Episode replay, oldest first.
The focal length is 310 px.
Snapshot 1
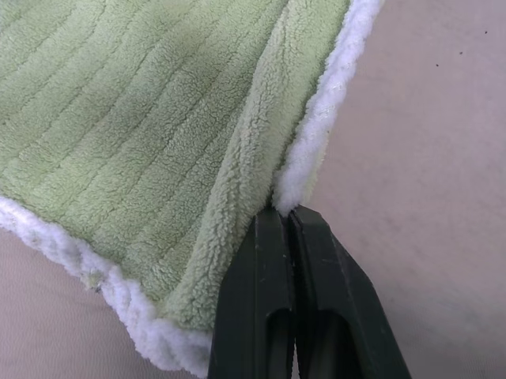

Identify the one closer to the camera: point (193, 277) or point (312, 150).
Point (193, 277)

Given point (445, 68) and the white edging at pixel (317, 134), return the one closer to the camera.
The white edging at pixel (317, 134)

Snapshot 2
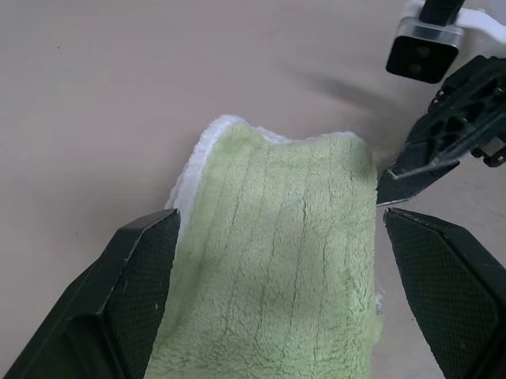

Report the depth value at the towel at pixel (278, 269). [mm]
134mm

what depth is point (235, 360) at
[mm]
110mm

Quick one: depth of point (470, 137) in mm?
141mm

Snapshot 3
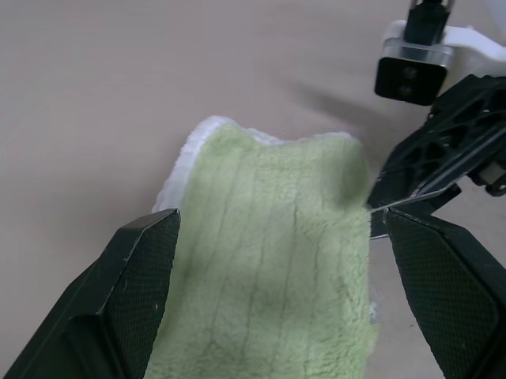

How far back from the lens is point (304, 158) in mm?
174mm

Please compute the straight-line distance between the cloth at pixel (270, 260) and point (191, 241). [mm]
37mm

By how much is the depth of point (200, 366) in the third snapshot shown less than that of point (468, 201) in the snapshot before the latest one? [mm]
136mm

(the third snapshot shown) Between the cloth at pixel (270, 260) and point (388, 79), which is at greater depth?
Point (388, 79)

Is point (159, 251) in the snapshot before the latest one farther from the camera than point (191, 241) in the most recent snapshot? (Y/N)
N

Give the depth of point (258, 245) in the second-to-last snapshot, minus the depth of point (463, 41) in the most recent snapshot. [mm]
-27mm

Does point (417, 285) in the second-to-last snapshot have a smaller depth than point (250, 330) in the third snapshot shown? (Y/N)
Y

